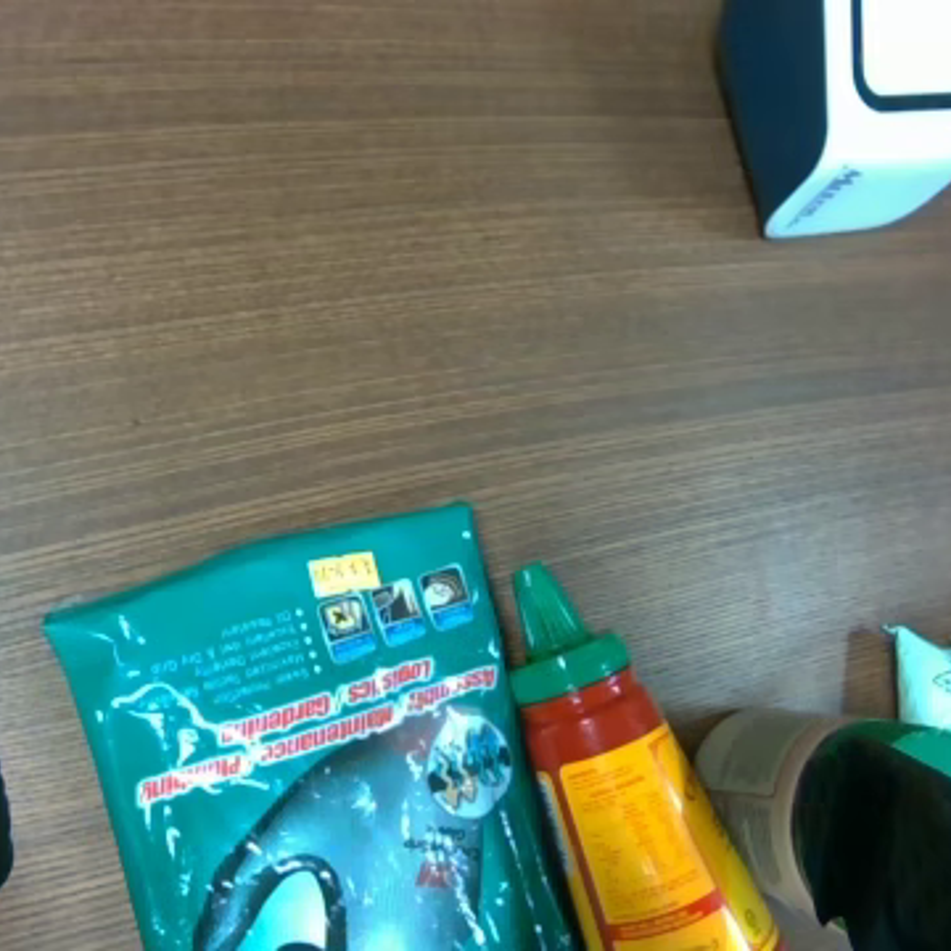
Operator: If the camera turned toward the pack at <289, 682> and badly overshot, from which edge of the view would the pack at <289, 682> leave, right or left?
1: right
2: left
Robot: 1
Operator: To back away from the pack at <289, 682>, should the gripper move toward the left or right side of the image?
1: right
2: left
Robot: 1
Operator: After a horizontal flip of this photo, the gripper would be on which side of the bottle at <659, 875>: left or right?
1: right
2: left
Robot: 1
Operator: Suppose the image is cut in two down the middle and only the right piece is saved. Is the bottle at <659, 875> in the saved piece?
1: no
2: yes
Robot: 2
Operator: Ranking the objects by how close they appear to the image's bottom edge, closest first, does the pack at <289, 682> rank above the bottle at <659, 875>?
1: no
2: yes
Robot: 1
